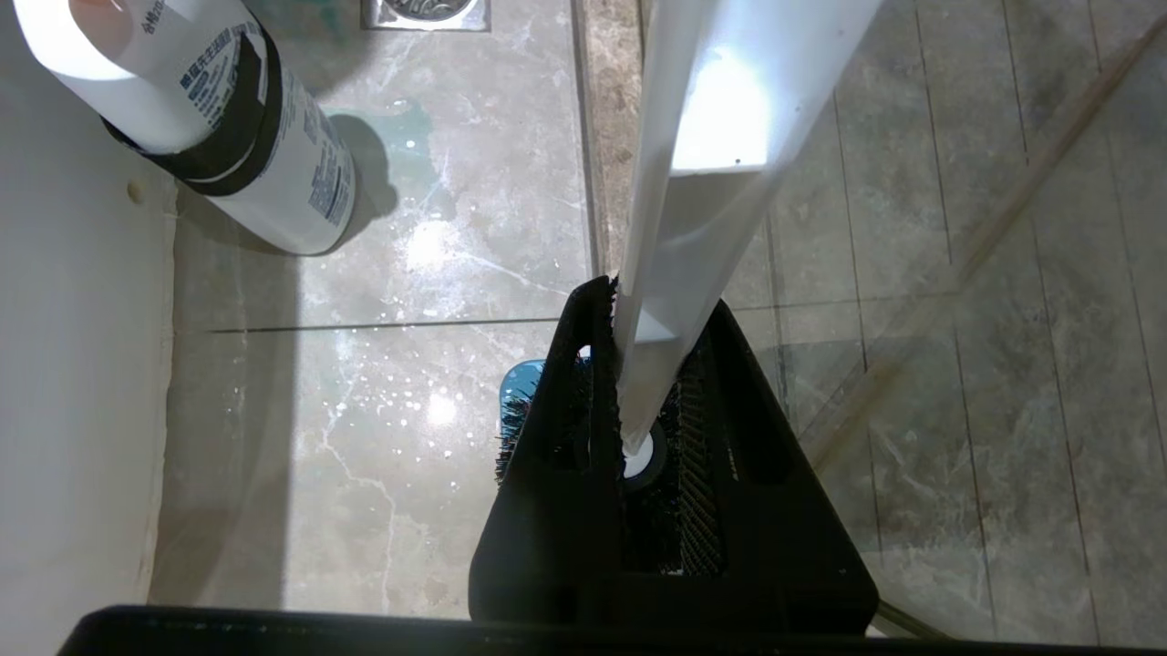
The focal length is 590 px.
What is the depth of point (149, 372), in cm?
39.1
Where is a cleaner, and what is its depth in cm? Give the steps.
Position in the image: (219, 118)
Opposite edges: (141, 155), (265, 31)
Size in pixels = √((265 − 141)² + (155 − 31)²) = 175 px
True size ≈ 8.3 cm
Distance from the camera = focal length × true size / size in pixels = 590 × 8.3 / 175 = 28.0 cm
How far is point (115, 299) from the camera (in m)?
0.36
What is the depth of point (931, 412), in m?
0.45
